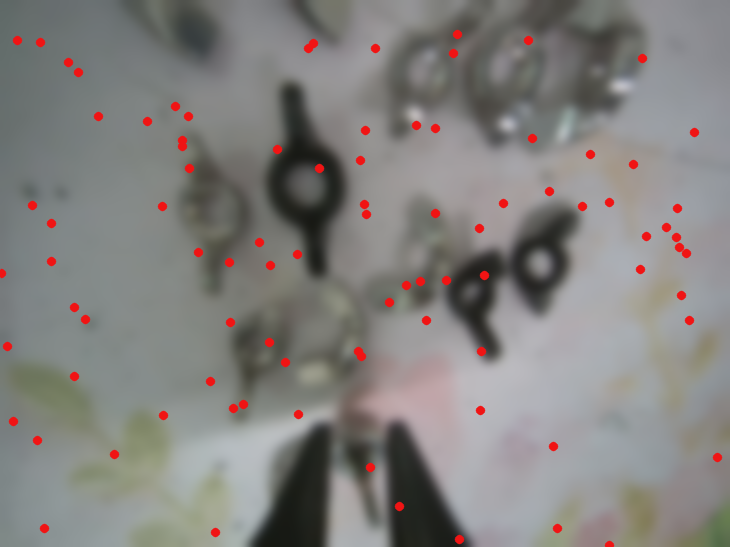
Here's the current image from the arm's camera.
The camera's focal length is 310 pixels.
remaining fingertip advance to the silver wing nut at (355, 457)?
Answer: 0.6 cm
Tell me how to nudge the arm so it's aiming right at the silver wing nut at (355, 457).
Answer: Left by 0.1 cm, then down by 1.8 cm
